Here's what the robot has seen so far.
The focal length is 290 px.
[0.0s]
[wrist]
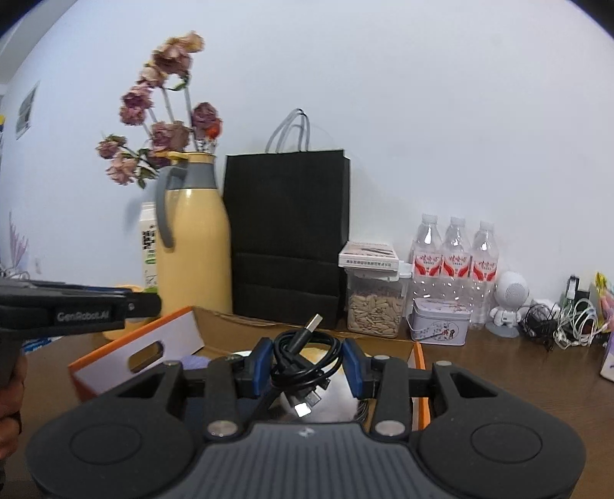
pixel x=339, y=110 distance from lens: 548 mm.
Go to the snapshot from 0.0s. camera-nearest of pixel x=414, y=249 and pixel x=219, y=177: Pixel x=414, y=249.
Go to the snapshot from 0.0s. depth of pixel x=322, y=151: 469 mm.
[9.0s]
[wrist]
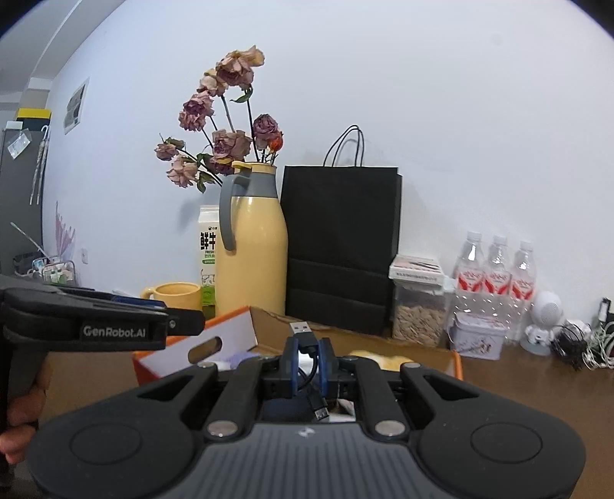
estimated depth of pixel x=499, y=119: 458 mm.
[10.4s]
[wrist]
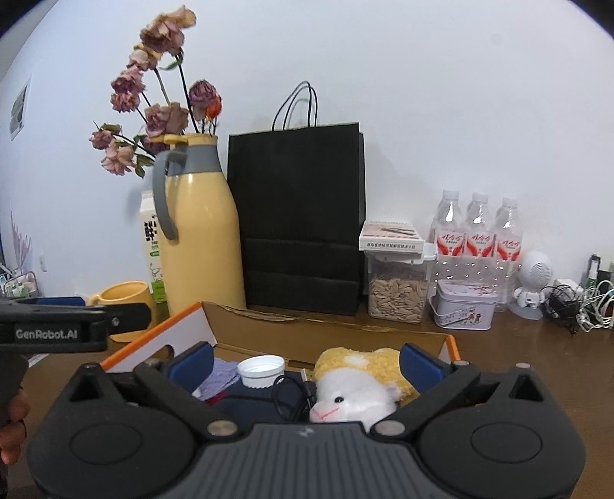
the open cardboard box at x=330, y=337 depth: 334 mm.
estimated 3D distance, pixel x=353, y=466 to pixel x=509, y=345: 461 mm.
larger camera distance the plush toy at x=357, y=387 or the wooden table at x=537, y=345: The wooden table.
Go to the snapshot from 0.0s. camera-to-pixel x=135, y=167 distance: 492 mm.
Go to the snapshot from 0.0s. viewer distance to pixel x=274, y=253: 544 mm.
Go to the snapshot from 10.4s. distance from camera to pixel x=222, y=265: 425 mm.
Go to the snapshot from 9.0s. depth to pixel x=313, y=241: 589 mm.
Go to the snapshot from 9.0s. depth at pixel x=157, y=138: 872 mm.
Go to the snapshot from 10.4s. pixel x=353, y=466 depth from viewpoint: 44 mm.
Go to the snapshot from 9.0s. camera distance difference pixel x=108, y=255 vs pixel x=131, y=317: 1027 mm.
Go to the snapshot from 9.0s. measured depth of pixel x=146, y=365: 277 mm.
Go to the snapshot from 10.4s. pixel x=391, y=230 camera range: 466 mm.
